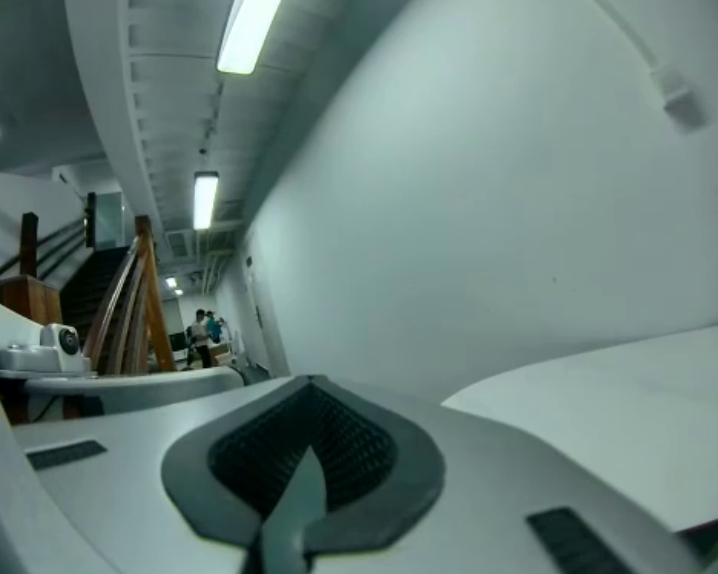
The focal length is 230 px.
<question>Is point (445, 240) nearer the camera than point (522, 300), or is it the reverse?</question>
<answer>point (522, 300)</answer>
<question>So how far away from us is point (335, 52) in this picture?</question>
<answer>93.5 cm</answer>
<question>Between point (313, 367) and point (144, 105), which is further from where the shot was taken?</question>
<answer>point (313, 367)</answer>
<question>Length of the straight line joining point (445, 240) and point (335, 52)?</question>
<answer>121.7 cm</answer>
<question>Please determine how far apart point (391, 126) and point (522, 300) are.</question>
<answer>84.0 cm</answer>
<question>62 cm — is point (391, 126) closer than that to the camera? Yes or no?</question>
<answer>no</answer>
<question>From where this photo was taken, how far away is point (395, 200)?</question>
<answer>98.4 cm</answer>
